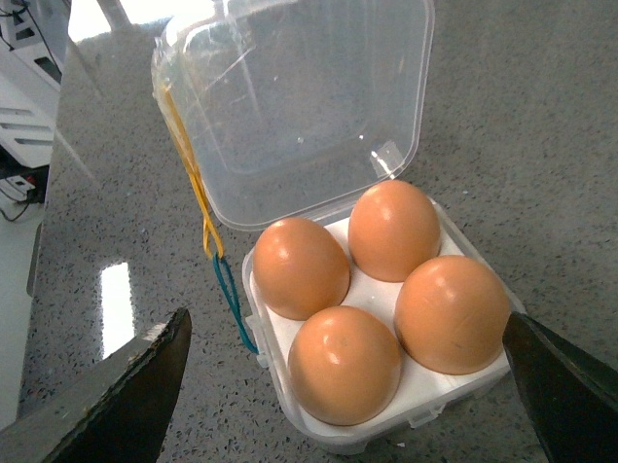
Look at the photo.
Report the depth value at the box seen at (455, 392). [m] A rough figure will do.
0.14 metres
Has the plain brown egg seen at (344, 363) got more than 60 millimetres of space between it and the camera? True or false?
True
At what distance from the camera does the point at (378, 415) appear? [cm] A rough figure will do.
14 centimetres
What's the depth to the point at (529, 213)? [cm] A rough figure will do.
23 centimetres
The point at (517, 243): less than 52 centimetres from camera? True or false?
True
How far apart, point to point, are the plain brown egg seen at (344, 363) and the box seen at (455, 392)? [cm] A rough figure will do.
5 centimetres
